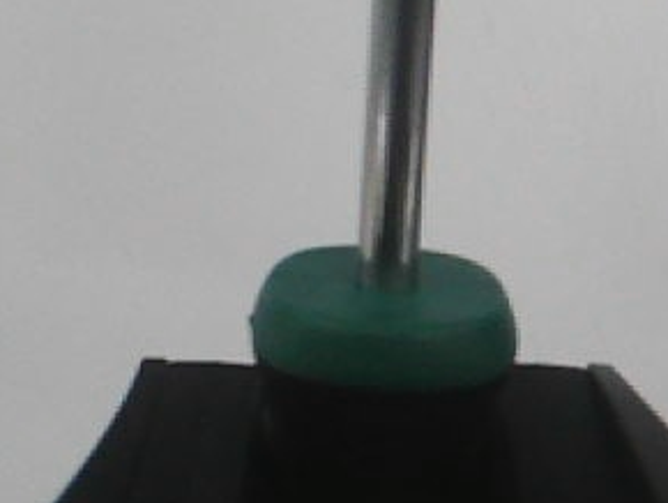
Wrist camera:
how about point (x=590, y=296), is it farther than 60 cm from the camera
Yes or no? no
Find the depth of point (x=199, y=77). approx. 24.9 cm
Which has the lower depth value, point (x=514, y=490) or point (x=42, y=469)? point (x=514, y=490)
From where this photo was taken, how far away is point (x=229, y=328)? approx. 24.9 cm
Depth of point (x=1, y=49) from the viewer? approx. 24.8 cm
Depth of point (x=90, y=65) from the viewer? approx. 24.8 cm
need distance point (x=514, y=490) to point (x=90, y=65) approx. 18.1 cm
